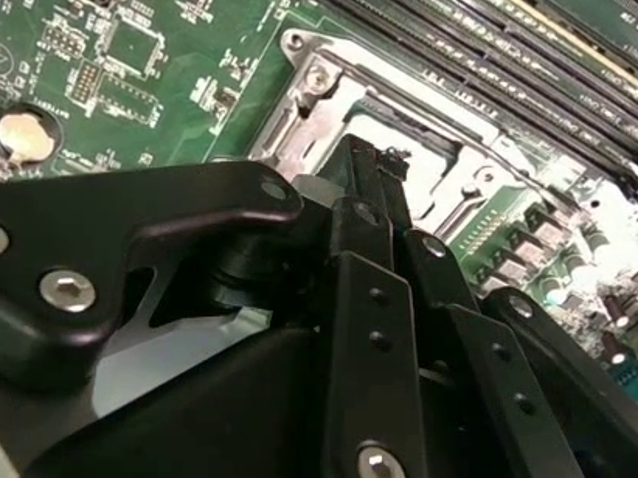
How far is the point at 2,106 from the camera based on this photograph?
0.218 meters

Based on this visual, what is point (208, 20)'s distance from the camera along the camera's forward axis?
0.196 metres

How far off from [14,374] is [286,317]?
5.0cm

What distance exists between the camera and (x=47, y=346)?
0.066 metres

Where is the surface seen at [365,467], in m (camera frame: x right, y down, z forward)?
(0.005, 0.024, 0.065)

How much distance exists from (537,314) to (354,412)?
6.4 cm

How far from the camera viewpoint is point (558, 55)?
19.3 centimetres

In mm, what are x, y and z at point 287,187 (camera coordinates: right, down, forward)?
(-6, -10, 116)

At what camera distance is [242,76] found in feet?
0.679

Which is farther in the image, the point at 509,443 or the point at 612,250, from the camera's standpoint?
the point at 612,250

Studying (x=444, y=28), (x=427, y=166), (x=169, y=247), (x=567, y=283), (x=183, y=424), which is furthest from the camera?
(x=567, y=283)

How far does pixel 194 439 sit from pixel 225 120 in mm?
164

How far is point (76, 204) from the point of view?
0.085 m

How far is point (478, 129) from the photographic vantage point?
213mm

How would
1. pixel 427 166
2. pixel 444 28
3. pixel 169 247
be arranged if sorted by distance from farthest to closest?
1. pixel 427 166
2. pixel 444 28
3. pixel 169 247

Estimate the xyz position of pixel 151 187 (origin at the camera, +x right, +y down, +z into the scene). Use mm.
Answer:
(-26, -8, 96)

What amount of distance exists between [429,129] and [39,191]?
0.152 m

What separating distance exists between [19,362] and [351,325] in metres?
0.041

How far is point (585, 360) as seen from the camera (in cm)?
11.2

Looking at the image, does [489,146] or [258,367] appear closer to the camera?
[258,367]

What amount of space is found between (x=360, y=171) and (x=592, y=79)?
99mm

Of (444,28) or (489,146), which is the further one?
(489,146)

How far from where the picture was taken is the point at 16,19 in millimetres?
199
